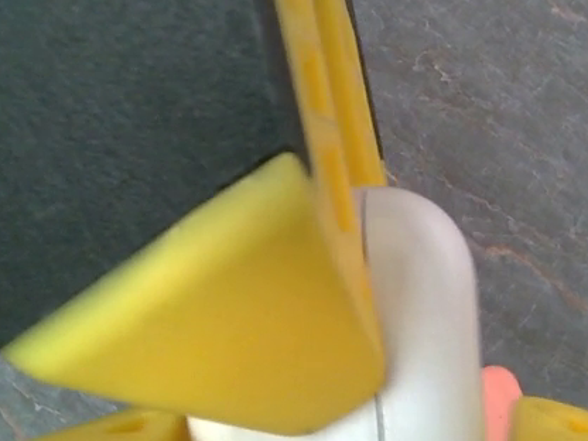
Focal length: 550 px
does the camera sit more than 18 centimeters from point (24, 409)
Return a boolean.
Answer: True
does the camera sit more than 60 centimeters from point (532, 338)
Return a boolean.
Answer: False
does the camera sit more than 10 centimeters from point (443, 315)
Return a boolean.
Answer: False
